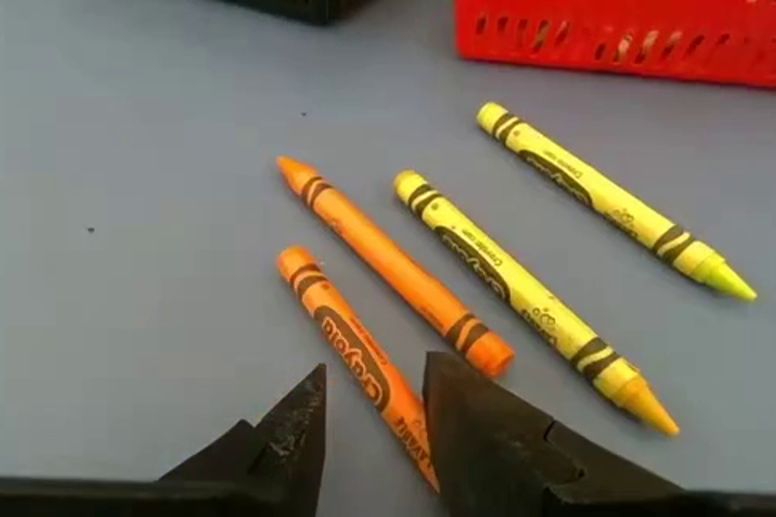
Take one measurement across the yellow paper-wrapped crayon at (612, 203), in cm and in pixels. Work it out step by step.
Real size ≈ 9.2 cm
Opposite edges: (479, 114), (754, 299)
Size in the image = √((754 − 479)² + (299 − 114)²) = 331 px
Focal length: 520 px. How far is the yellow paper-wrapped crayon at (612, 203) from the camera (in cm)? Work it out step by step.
Distance = focal length × real size ÷ size in the image = 520 × 9.2 ÷ 331 = 14.5 cm
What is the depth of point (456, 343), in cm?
11.8
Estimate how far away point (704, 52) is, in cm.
17.2
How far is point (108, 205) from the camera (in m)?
0.155
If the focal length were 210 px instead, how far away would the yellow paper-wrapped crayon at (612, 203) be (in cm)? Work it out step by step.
Distance = focal length × real size ÷ size in the image = 210 × 9.2 ÷ 331 = 5.8 cm
